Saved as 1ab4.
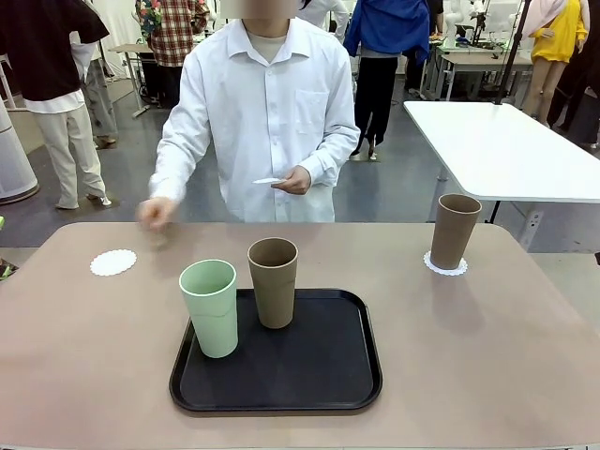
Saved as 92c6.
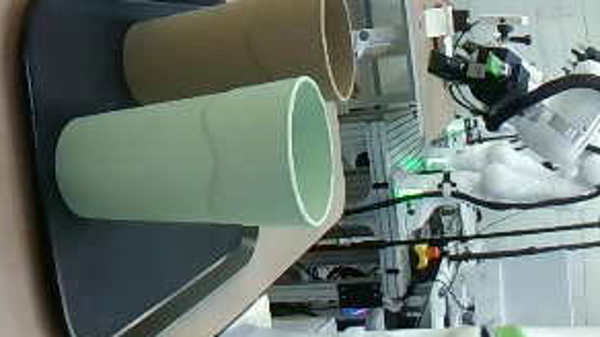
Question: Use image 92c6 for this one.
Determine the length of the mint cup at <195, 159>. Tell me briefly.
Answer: At its longest, the mint cup at <195, 159> measures roughly 17.1cm.

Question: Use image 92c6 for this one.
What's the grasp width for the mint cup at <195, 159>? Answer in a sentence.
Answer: A gripper closing on the mint cup at <195, 159> needs an opening of about 7.1cm.

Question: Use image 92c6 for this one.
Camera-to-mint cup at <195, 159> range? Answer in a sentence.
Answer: The distance from the camera to the mint cup at <195, 159> comes out to 39.8cm.

